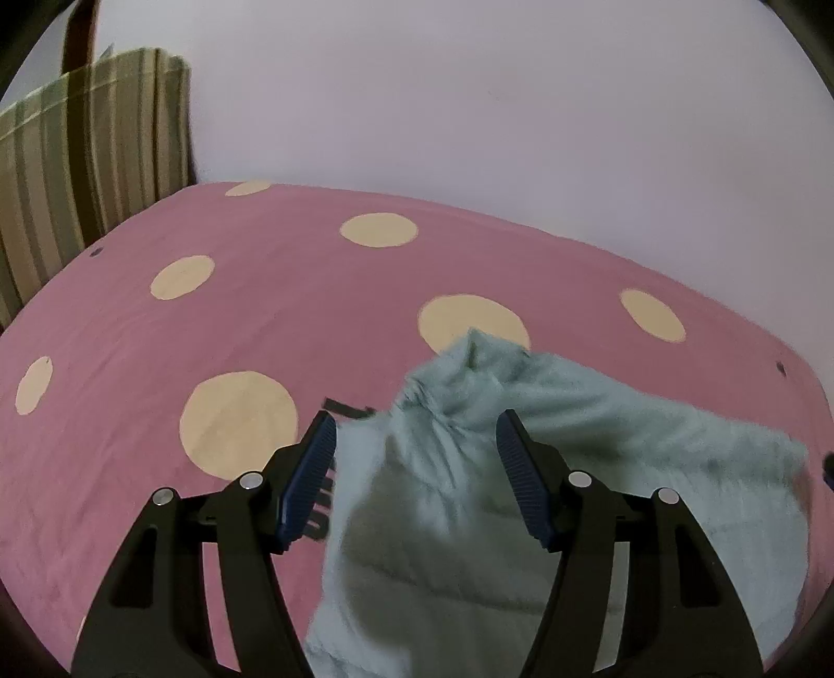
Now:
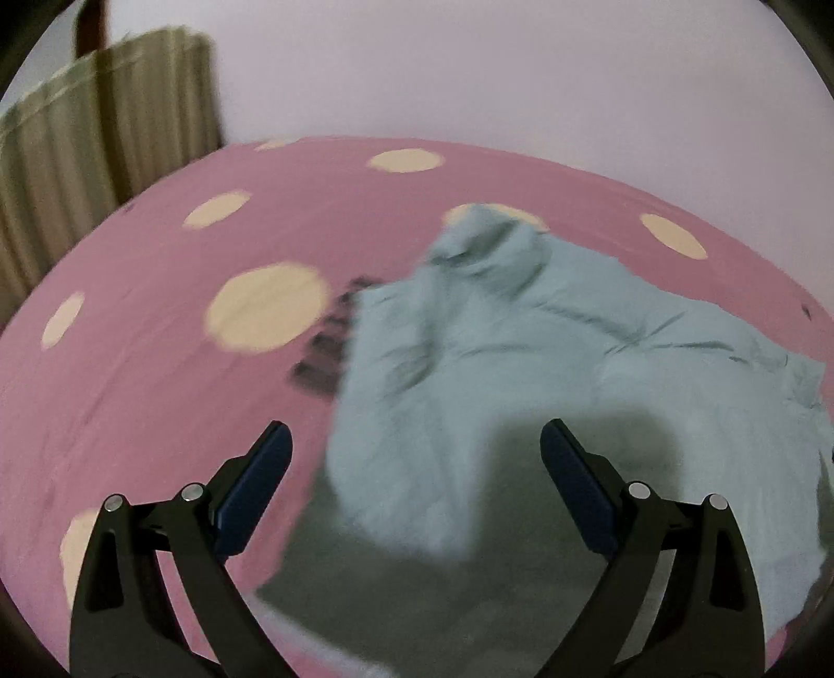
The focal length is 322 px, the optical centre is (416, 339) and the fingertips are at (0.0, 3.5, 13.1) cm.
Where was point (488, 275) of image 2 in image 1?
[470, 416]
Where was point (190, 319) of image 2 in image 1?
[167, 425]
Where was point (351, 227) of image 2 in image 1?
[322, 328]
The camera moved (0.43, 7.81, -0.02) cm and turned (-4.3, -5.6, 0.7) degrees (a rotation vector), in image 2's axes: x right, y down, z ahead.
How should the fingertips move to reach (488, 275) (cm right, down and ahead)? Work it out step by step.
In image 1: (470, 416)
Lens distortion: small
With the camera's turn undone = (470, 416) rotated by (4.3, 5.6, -0.7) degrees = (503, 391)
Parallax in y = 391 - 275 = 116 px
Pixels from centre = 391 - 339 = 52 px
Depth = (focal length × move down - pixels from centre × move ahead) / parallax = (322 × 7.81 - 52 × (-0.02)) / 116 = (2514.82 - (-1.04)) / 116 = 2515.86 / 116 = 21.7 cm
Right of the camera ≈ 5.0 cm
Down from the camera ≈ -4.5 cm
Offset = (right, down, depth) - fingertips = (5.0, -4.5, 21.7) - (0.0, 3.5, 13.1) = (5.0, -8.0, 8.6) cm
Between the fingers? no
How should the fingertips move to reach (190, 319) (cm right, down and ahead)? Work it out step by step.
In image 1: (167, 425)
Lens distortion: too large to triangulate
Depth ≈ 22.0 cm
Right of the camera ≈ -18.9 cm
Down from the camera ≈ -1.6 cm
Offset = (right, down, depth) - fingertips = (-18.9, -1.6, 22.0) - (0.0, 3.5, 13.1) = (-18.9, -5.1, 8.9) cm
Between the fingers? no
